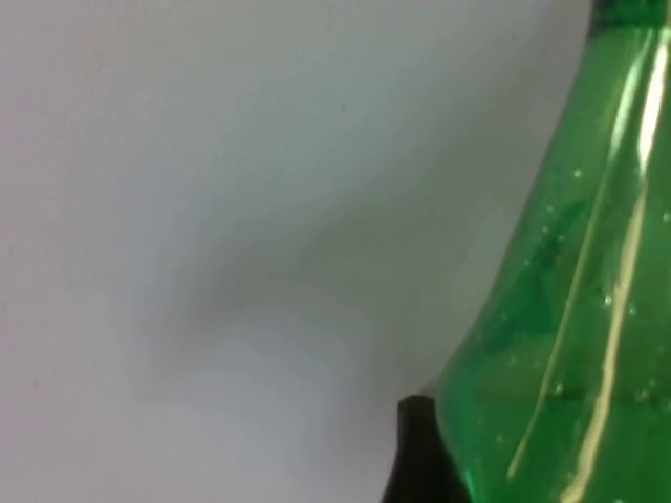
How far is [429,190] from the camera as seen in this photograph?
114mm

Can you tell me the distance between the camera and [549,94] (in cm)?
10.9

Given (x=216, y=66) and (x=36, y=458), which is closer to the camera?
(x=216, y=66)

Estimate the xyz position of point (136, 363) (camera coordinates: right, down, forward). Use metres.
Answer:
(-0.038, 0.018, 0.125)

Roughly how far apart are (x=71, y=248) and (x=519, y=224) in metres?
0.082

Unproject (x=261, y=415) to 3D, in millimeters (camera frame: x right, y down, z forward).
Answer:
(-15, 29, 128)

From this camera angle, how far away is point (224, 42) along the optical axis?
10.8 cm

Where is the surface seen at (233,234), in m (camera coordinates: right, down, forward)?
(-0.019, -0.007, 0.117)

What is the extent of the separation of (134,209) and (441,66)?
0.060 m

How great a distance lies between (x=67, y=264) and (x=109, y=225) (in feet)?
0.037

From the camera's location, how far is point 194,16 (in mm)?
107

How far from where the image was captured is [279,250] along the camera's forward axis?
0.387 feet

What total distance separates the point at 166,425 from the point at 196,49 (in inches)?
2.85

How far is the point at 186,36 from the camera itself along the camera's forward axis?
10.7 cm

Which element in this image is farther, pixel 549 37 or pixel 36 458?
pixel 36 458

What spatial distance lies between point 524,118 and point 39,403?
0.107m

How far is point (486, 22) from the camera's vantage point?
0.106m

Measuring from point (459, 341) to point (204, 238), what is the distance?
0.052 m

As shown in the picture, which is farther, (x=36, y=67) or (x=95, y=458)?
(x=95, y=458)

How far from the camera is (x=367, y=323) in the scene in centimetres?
12.2

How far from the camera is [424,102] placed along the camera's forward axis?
0.110 m
